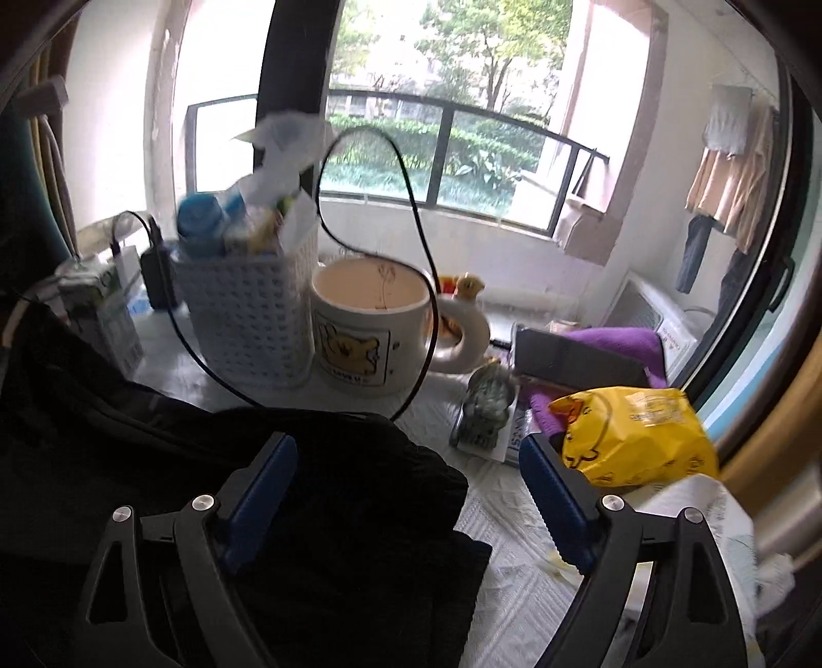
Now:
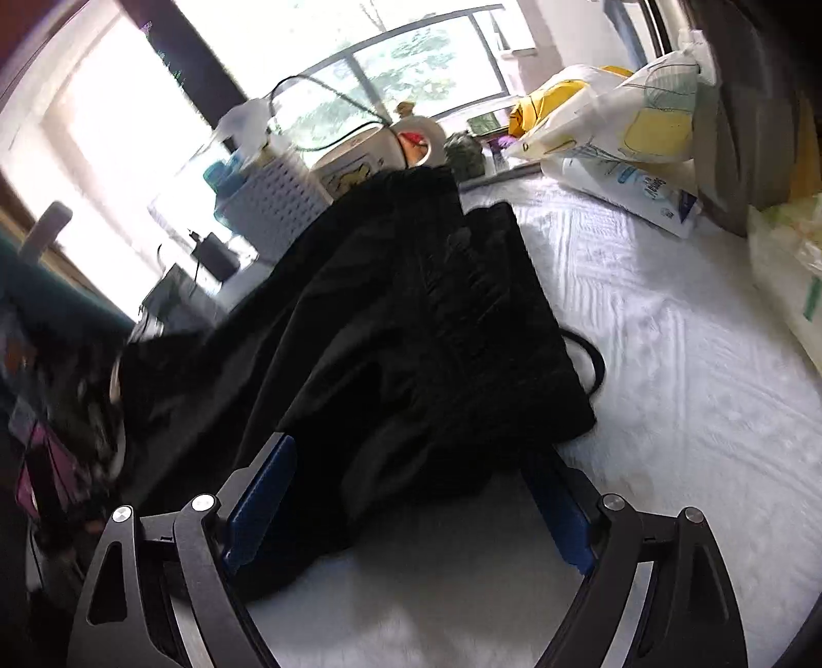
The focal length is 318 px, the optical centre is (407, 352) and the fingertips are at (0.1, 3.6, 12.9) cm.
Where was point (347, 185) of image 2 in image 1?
[339, 344]
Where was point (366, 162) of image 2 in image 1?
[378, 338]
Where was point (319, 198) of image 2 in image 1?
[299, 331]
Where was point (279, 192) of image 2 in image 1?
[255, 298]
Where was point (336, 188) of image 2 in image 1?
[325, 337]
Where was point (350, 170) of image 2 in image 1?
[353, 335]
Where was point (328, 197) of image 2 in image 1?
[311, 339]
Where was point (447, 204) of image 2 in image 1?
[423, 564]
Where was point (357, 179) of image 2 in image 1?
[355, 346]
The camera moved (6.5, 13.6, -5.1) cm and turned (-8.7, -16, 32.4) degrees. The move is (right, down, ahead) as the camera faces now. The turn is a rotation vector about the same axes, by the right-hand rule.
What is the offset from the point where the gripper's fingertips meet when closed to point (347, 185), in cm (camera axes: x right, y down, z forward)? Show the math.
Match in image 1: (339, 344)
Lens distortion: too large to triangulate
Estimated depth ≈ 27.7 cm
Right of the camera ≈ -5.9 cm
Down from the camera ≈ -16.5 cm
Offset = (right, down, depth) - fingertips = (-5.9, -16.5, 27.7) - (0.1, 3.6, 12.9) = (-6.0, -20.1, 14.8) cm
Would closing now pinch that exact spot? no
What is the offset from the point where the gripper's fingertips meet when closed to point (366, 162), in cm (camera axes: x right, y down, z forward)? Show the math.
Match in image 1: (378, 338)
Lens distortion: too large to triangulate
Estimated depth ≈ 26.1 cm
Right of the camera ≈ -3.9 cm
Down from the camera ≈ -18.1 cm
Offset = (right, down, depth) - fingertips = (-3.9, -18.1, 26.1) - (0.1, 3.6, 12.9) = (-4.0, -21.7, 13.2) cm
Would closing now pinch that exact spot? no
